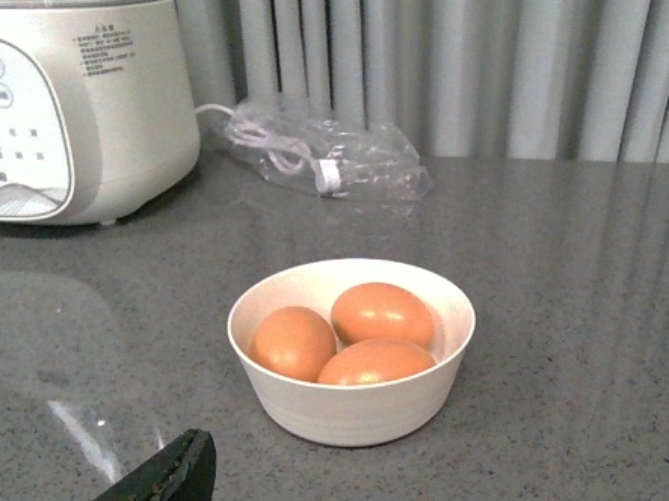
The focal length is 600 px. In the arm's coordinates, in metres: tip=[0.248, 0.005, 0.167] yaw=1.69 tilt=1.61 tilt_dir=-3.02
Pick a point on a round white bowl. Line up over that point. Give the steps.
Round white bowl: pixel (351, 399)
Going straight down, the gripper lands: below the picture
Gap right in the picture ≈ -0.029 m
Gap up in the picture ≈ 0.126 m
Picture right, in the arm's axes = (cos(yaw), sin(yaw)) = (cos(1.69), sin(1.69)) = (-0.119, 0.993)
Picture up, in the arm's axes = (-sin(yaw), cos(yaw)) = (-0.993, -0.119)
Move = gap right × picture right + gap up × picture up = -0.029 × (-0.119, 0.993) + 0.126 × (-0.993, -0.119) = (-0.122, -0.044) m
Goal = tip + move = (0.248, 0.005) + (-0.122, -0.044) = (0.126, -0.039) m
Distance to move = √((-0.122)² + (-0.044)²) = 0.130 m
Lined up already (within 0.02 m)? 0.130 ≥ 0.02, so no
